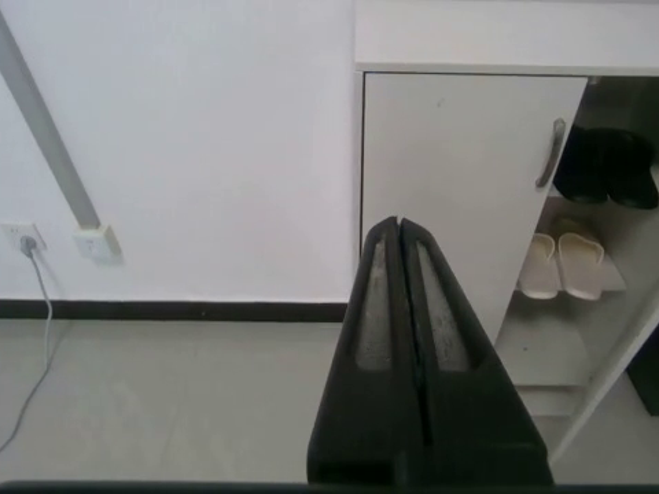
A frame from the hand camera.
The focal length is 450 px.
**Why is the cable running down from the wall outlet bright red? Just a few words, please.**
It isn't red; it's whitish-grey.

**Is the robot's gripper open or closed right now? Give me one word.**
Closed

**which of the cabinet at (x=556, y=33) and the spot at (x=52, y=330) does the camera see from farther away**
The spot at (x=52, y=330)

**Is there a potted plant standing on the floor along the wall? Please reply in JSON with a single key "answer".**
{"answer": "no"}

